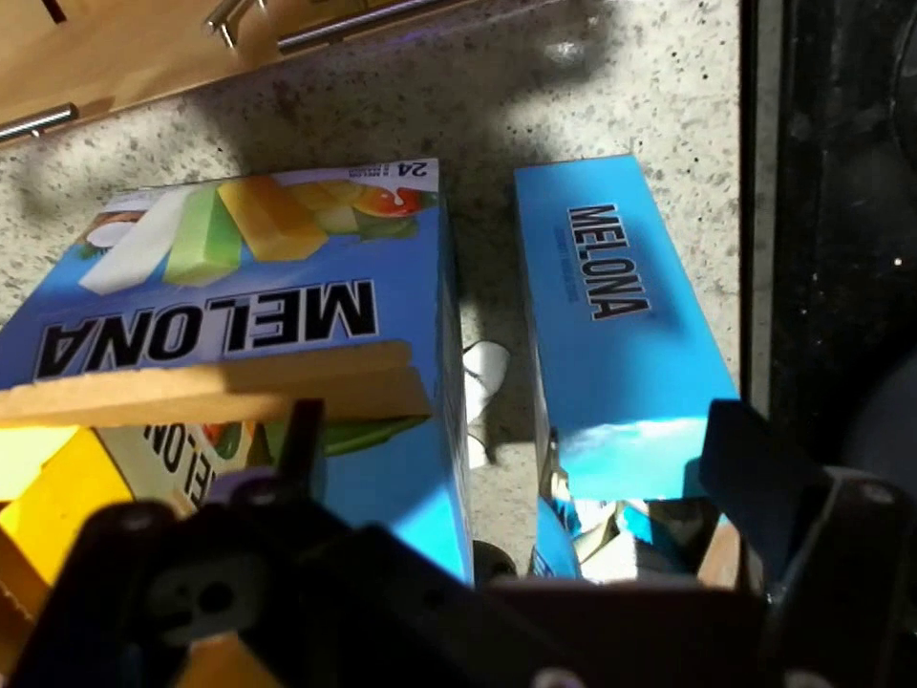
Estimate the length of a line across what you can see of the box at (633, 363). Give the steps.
Actual size: about 6.7 cm
Endpoints: (536, 369), (723, 359)
Apparent size = sqrt((723 - 536)^2 + (369 - 359)^2) = 187 px
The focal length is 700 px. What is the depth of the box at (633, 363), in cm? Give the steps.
Distance = focal length * actual size / apparent size = 700 * 6.7 / 187 = 25.1 cm
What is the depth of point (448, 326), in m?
0.33
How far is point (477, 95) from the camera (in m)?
0.38
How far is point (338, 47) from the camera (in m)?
0.38
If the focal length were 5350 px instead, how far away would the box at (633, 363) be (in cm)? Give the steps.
Distance = focal length * actual size / apparent size = 5350 * 6.7 / 187 = 191.7 cm
